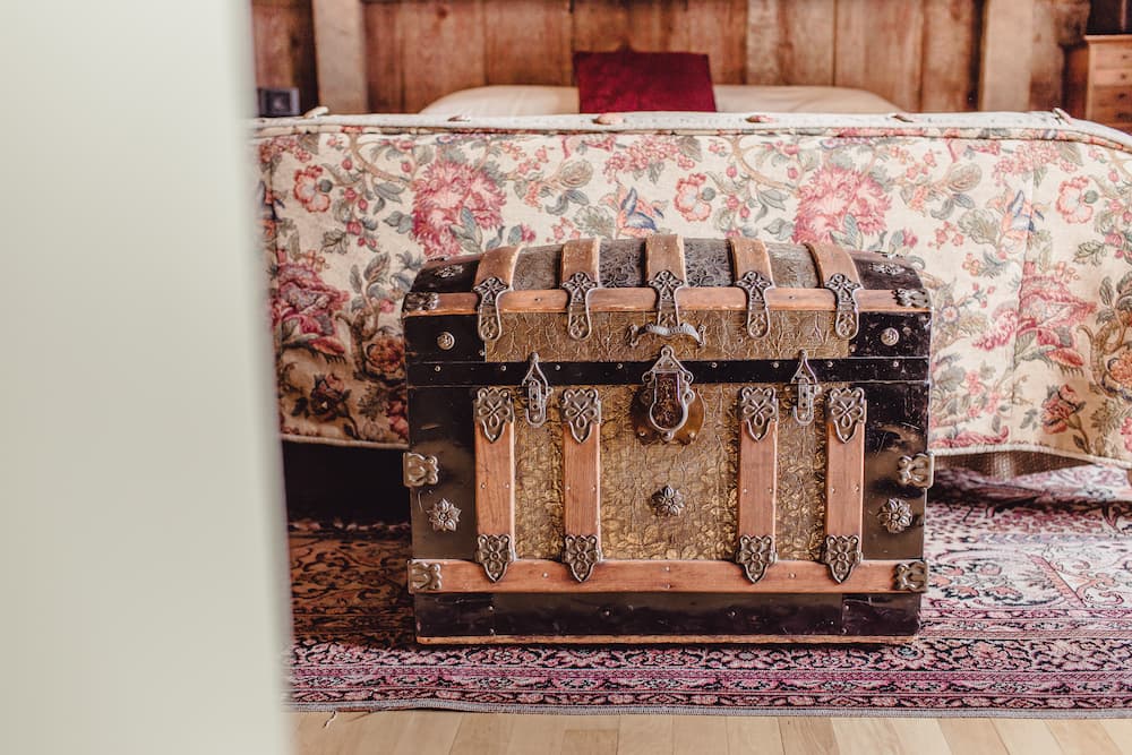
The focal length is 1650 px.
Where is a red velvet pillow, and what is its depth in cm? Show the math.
Position in the image: (642, 82)
Opposite edges: (574, 77), (710, 83)
Apparent span = √((710 − 574)² + (83 − 77)²) = 136 px
True span ≈ 38.4 cm
Depth = focal length × true span / apparent span = 1650 × 38.4 / 136 = 465.9 cm
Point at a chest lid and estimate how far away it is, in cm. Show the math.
Position in the image: (668, 298)
Opposite edges: (405, 302), (926, 298)
Apparent span = √((926 − 405)² + (302 − 298)²) = 521 px
True span ≈ 78.3 cm
Depth = focal length × true span / apparent span = 1650 × 78.3 / 521 = 248.0 cm
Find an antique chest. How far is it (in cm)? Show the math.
Position in the image: (667, 444)
Opposite edges: (409, 453), (925, 439)
Apparent span = √((925 − 409)² + (453 − 439)²) = 516 px
True span ≈ 78.3 cm
Depth = focal length × true span / apparent span = 1650 × 78.3 / 516 = 250.4 cm
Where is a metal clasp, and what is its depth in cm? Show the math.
Position in the image: (668, 402)
Opposite edges: (663, 346), (670, 440)
Apparent span = √((670 − 663)² + (440 − 346)²) = 94 px
True span ≈ 14.1 cm
Depth = focal length × true span / apparent span = 1650 × 14.1 / 94 = 247.5 cm
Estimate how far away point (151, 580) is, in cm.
126.2
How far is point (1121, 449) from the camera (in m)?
3.017
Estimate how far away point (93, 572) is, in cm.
124.9
